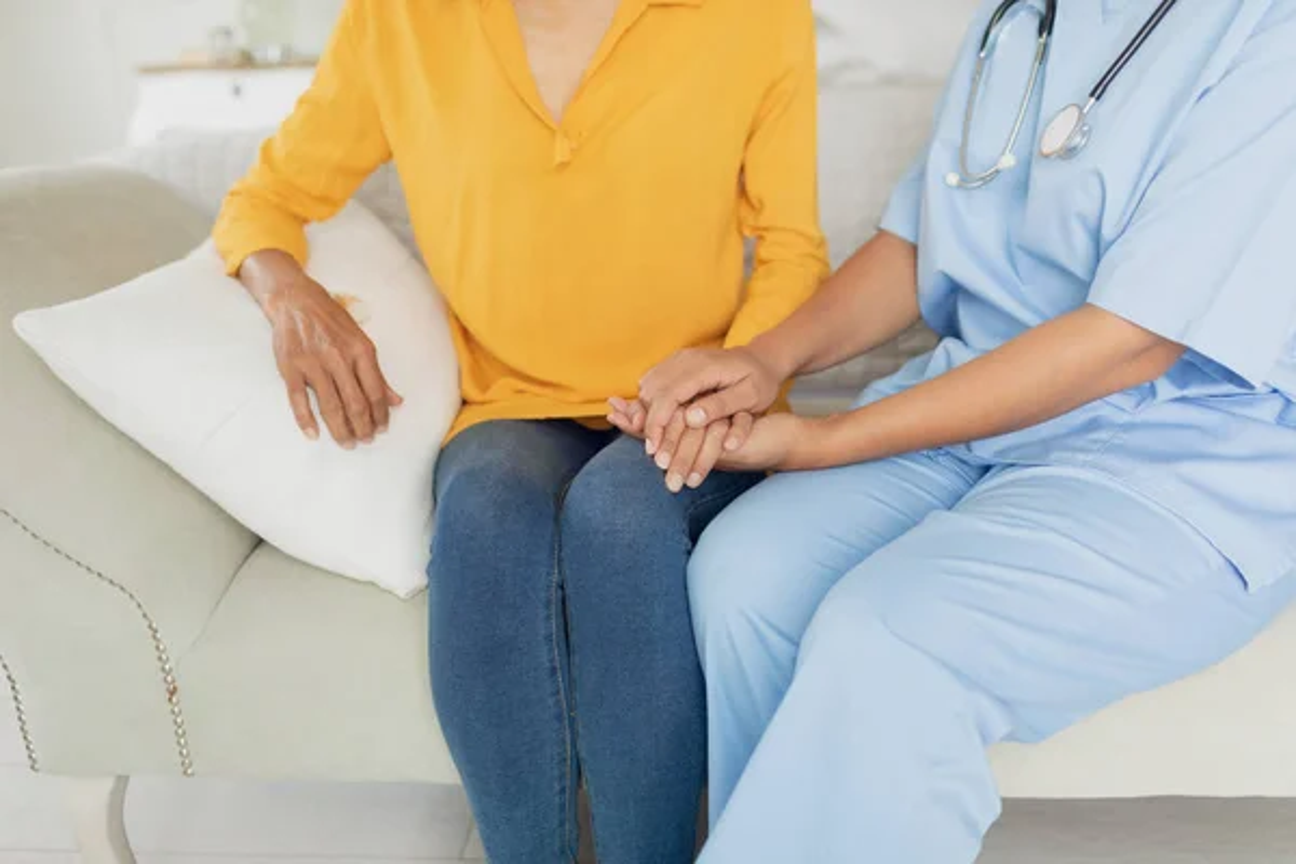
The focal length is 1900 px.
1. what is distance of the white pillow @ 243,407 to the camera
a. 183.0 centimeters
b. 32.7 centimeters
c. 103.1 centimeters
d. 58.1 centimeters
a
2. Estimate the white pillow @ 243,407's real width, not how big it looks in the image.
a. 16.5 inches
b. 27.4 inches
a
